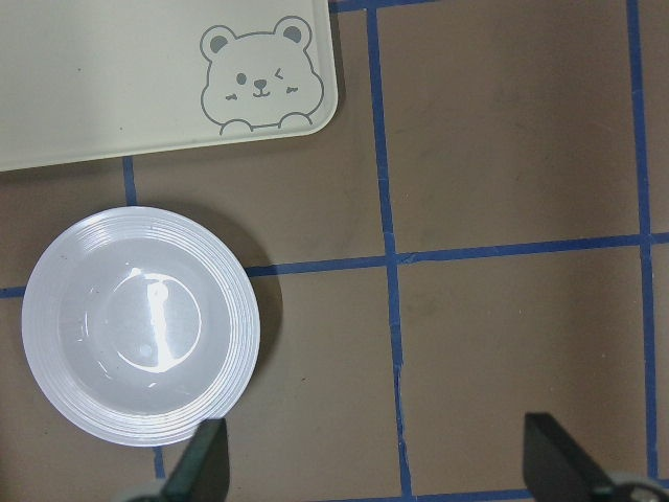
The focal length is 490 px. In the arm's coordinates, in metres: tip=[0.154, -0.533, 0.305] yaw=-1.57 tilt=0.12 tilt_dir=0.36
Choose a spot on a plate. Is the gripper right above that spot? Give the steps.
Plate: pixel (138, 325)
Where the gripper would land: (364, 309)
Gap right in the image ≈ -0.222 m
Gap up in the image ≈ -0.012 m
Image right, in the arm's axes = (cos(yaw), sin(yaw)) = (cos(-1.57), sin(-1.57)) = (0.001, -1.000)
Image up, in the arm's axes = (-sin(yaw), cos(yaw)) = (1.000, 0.001)
Move = gap right · image right + gap up · image up = -0.222 · (0.001, -1.000) + (-0.012) · (1.000, 0.001) = (-0.012, 0.222) m
New position = tip + move = (0.154, -0.533) + (-0.012, 0.222) = (0.142, -0.311) m
Length of the move = √((-0.012)² + 0.222²) = 0.222 m
Lined up (within 0.02 m)? 0.222 ≥ 0.02, so no
